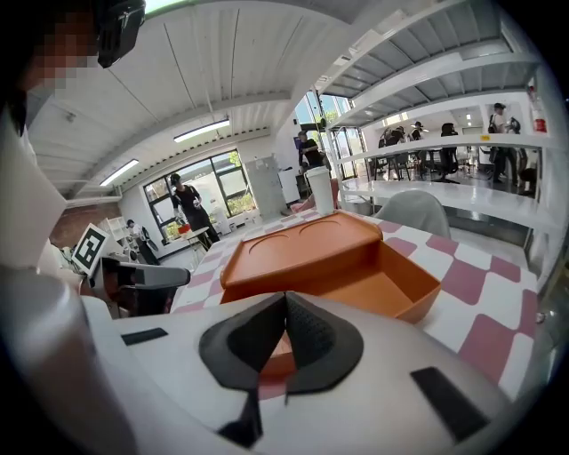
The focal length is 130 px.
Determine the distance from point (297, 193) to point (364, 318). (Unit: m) approx 4.39 m
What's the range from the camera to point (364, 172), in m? Somewhere near 5.26 m.
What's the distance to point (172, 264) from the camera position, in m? About 2.91 m from the camera.
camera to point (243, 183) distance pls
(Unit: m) I'd say 4.37 m.
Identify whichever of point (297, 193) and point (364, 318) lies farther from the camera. It would be point (297, 193).
